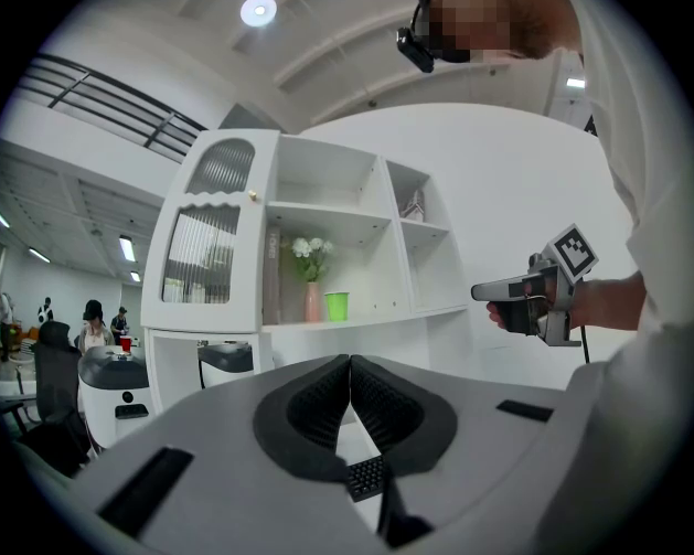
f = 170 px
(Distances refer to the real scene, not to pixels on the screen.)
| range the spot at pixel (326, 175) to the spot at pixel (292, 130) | 3537mm |
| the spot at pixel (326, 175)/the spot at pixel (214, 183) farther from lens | the spot at pixel (326, 175) |
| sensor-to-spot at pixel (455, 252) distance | 596mm |
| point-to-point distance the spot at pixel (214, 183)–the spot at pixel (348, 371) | 551mm |
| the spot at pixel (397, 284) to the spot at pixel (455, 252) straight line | 315mm |
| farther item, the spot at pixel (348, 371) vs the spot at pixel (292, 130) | the spot at pixel (292, 130) |
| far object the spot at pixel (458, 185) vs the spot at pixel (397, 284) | the spot at pixel (458, 185) |
